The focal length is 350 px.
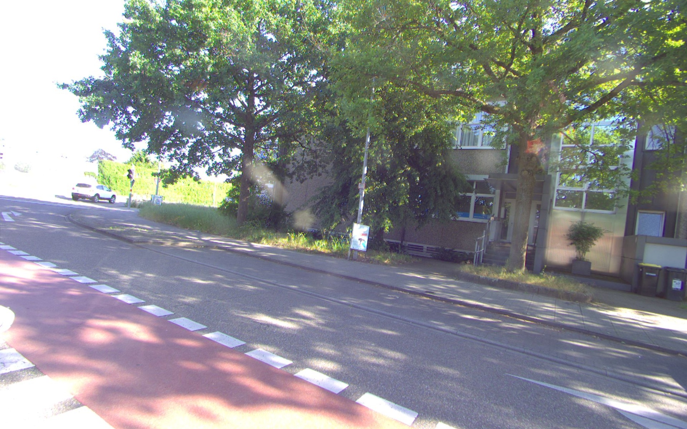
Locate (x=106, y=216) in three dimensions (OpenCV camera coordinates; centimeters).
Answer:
(-1261, -39, 1863)

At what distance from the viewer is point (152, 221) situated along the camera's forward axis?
18097mm

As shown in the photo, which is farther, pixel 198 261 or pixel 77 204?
pixel 77 204

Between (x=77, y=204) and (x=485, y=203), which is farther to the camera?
(x=77, y=204)

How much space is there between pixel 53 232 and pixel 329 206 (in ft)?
31.3

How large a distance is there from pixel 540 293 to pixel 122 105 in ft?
48.9

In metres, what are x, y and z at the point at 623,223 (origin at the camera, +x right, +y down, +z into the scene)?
(12.11, -0.01, 15.38)

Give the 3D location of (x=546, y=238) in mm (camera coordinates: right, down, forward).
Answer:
(9480, 678, 16570)

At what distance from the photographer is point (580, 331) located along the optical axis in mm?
6631

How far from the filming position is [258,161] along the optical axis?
21.7 meters

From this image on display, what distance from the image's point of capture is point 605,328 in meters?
6.83

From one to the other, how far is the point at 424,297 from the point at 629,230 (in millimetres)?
13411

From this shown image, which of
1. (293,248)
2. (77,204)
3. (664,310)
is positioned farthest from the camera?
(77,204)

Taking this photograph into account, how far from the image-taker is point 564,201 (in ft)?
60.3

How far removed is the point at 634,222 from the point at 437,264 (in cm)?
907

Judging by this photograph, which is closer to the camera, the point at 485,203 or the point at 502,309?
the point at 502,309

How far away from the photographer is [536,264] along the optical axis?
556 inches

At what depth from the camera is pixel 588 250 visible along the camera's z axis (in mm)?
13871

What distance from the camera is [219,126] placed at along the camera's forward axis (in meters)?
15.1

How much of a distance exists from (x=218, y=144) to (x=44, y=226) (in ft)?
23.3

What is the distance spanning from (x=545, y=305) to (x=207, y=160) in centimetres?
1742

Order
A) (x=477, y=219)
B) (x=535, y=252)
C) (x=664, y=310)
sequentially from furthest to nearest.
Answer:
(x=477, y=219) → (x=535, y=252) → (x=664, y=310)

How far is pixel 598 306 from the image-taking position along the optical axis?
882 centimetres
